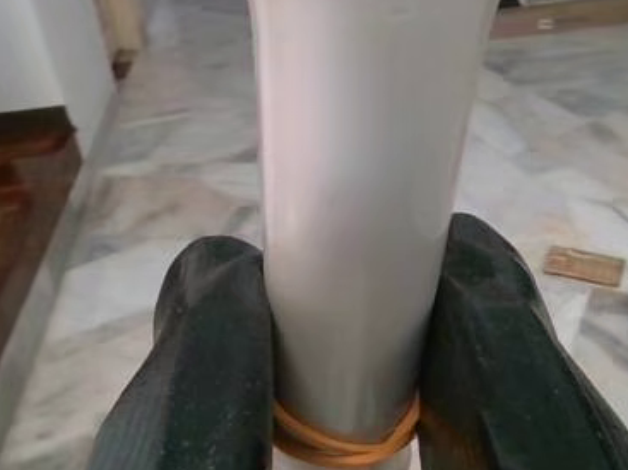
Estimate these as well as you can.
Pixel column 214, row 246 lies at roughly 10 cm from the camera.
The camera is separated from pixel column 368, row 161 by 7 cm.
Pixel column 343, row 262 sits 7 cm from the camera.
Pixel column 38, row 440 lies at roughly 115 cm from the camera.
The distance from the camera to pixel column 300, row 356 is 8 cm.
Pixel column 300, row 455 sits 9 cm from the camera.
